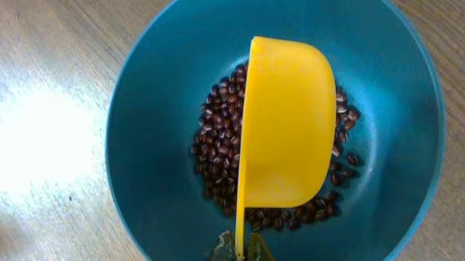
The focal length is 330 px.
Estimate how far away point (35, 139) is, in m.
0.347
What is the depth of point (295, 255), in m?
0.183
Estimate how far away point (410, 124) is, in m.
0.154
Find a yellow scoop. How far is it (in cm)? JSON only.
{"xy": [291, 102], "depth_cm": 10.7}
